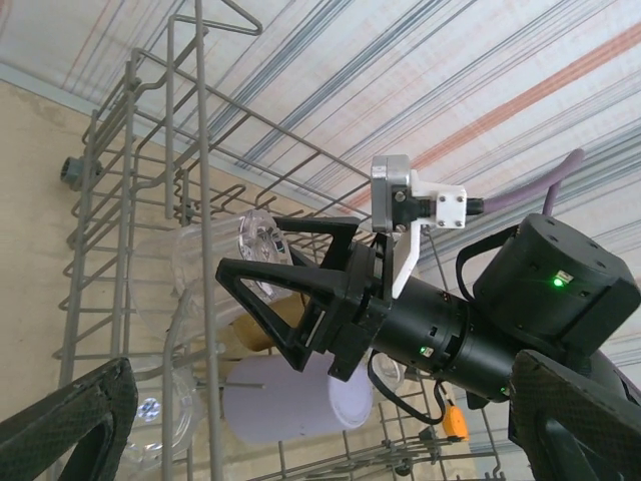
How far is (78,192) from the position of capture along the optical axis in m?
0.404

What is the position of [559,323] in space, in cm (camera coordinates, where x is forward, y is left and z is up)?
(22.0, -13.8, -4.8)

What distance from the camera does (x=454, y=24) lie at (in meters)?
0.479

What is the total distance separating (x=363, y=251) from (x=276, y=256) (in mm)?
63

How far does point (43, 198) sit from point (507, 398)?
1.420ft

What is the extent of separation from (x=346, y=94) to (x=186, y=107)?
219 mm

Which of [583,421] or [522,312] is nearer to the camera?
[583,421]

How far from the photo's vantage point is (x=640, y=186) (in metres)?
0.744

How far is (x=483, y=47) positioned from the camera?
1.690 feet

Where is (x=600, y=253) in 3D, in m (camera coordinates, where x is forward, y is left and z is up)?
(0.223, -0.164, -0.009)

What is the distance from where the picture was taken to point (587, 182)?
0.802 meters

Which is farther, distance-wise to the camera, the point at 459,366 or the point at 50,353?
the point at 50,353

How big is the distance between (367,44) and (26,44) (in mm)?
379

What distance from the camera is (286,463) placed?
45.0 cm

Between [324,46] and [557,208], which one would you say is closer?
[324,46]

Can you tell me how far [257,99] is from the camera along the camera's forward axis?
0.529m

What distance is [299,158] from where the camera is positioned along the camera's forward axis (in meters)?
0.654
